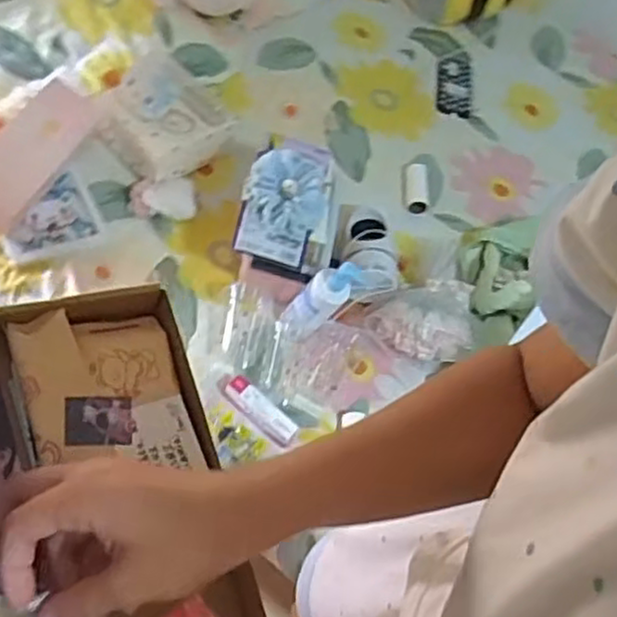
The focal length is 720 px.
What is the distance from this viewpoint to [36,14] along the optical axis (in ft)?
4.52

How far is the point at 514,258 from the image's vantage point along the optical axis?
1.39 meters

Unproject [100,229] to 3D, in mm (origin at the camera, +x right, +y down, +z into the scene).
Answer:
(-373, -140, 1283)

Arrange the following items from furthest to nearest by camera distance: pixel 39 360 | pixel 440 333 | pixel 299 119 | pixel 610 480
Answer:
pixel 299 119
pixel 440 333
pixel 39 360
pixel 610 480

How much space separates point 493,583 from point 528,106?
148.1 centimetres

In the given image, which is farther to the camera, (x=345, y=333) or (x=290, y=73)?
(x=290, y=73)

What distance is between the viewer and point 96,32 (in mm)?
1456

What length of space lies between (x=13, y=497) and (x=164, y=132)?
1.03 m

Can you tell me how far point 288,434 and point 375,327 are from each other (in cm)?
25.2

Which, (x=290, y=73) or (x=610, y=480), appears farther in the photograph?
(x=290, y=73)

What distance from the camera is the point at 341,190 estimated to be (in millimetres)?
1395

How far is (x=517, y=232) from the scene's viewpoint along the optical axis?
1.39 metres

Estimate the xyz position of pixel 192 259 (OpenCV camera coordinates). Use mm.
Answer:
(-212, -87, 1309)

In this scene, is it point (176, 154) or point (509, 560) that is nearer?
point (509, 560)

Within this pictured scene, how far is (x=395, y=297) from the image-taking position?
1270 millimetres

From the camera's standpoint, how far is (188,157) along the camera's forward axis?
134.1 cm

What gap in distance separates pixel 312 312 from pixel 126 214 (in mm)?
402

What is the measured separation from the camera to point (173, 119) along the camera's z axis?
1.31m

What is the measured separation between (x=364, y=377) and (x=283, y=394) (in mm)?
159

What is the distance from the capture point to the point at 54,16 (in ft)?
4.58

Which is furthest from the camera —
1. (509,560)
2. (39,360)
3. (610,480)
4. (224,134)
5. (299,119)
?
(299,119)

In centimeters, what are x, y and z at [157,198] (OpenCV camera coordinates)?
(-27.1, -19.3, 128.8)

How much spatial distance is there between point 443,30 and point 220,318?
0.90 m
